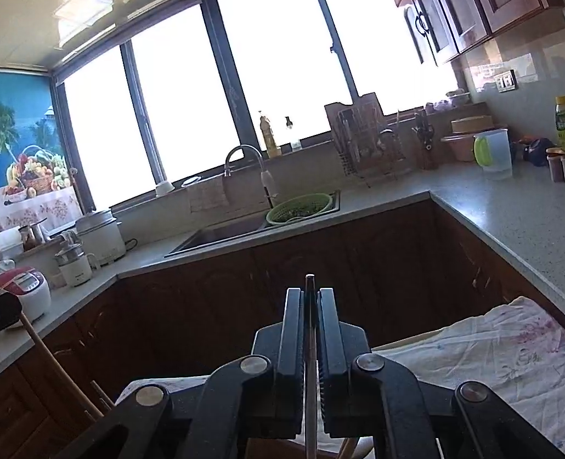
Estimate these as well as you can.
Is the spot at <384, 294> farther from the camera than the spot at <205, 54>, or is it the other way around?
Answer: The spot at <205, 54> is further away.
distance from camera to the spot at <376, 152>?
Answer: Its depth is about 1.47 m.
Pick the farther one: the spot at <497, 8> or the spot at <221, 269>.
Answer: Farther: the spot at <221, 269>
